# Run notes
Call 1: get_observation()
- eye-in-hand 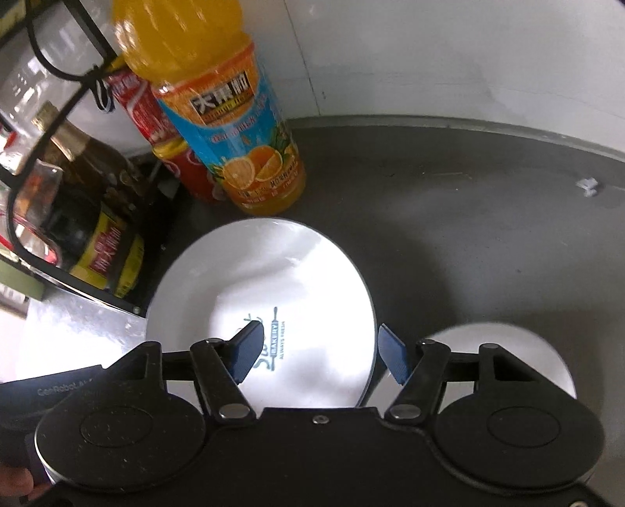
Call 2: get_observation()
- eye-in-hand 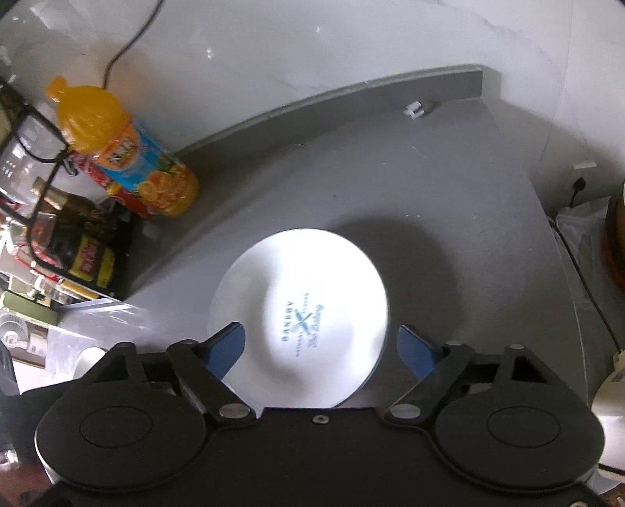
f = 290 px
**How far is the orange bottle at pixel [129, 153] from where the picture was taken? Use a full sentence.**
The distance from the camera to the orange bottle at pixel [129, 153] is 0.293 m.

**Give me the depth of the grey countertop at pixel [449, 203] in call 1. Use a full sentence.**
Relative to the camera, the grey countertop at pixel [449, 203] in call 1 sits at a depth of 0.267 m.

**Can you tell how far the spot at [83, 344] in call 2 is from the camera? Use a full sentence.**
The z-distance from the camera to the spot at [83, 344] in call 2 is 0.406 m.

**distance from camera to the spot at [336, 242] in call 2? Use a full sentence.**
Looking through the camera, the spot at [336, 242] in call 2 is about 0.262 m away.

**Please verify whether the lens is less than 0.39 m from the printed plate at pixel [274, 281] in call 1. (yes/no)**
Yes.

